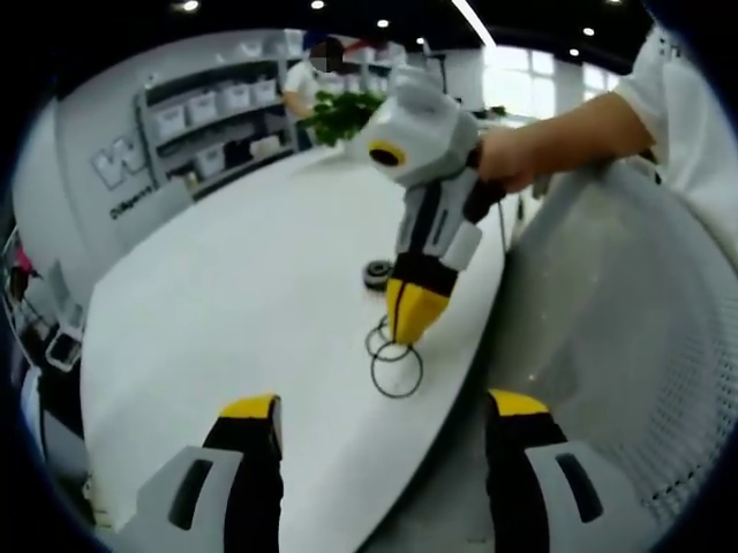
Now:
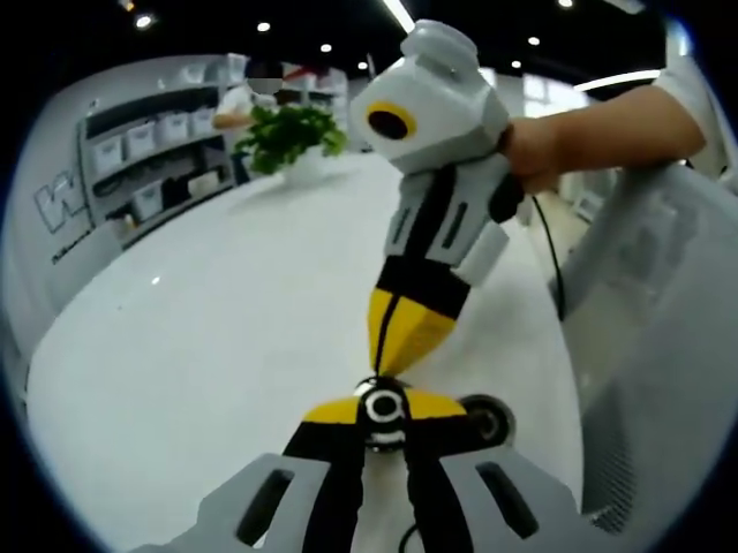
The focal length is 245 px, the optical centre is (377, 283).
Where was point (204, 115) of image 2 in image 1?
[265, 86]
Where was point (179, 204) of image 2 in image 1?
[241, 164]
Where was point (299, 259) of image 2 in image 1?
[350, 211]
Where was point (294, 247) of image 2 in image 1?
[348, 203]
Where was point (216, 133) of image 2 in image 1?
[277, 101]
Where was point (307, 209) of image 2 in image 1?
[360, 177]
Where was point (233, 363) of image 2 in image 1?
[305, 260]
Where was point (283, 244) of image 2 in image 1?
[340, 201]
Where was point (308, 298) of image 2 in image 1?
[353, 232]
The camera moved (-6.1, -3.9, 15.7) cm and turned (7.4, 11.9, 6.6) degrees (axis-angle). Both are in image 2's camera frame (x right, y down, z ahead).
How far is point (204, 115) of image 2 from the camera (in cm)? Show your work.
Match in image 1: (265, 86)
Lens distortion: too large to triangulate
Estimated depth ≈ 136.5 cm
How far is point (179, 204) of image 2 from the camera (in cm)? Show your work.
Match in image 1: (241, 164)
Lens distortion: too large to triangulate
Estimated depth ≈ 151.2 cm
